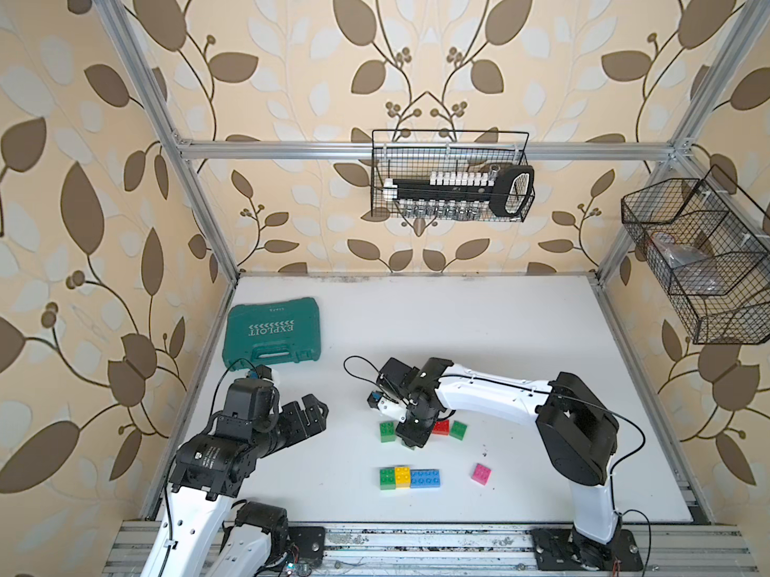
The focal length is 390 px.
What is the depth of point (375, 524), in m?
0.793
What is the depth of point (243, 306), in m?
1.092
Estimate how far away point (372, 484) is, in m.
0.833
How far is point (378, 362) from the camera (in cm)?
73.4
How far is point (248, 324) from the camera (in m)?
1.048
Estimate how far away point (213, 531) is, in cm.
46.6
